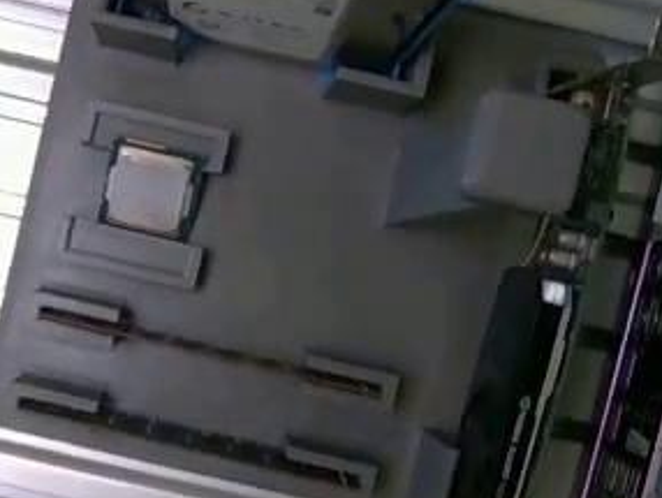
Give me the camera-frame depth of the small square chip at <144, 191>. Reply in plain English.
The small square chip at <144, 191> lies at roughly 35.5cm from the camera.
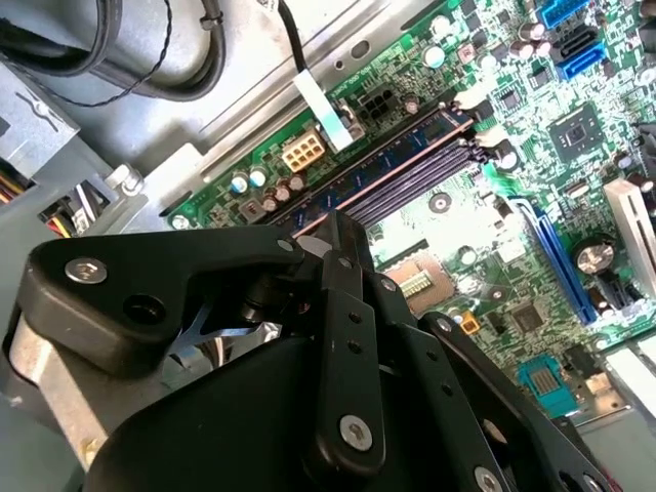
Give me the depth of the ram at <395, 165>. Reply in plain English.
The ram at <395, 165> lies at roughly 16.7cm from the camera.
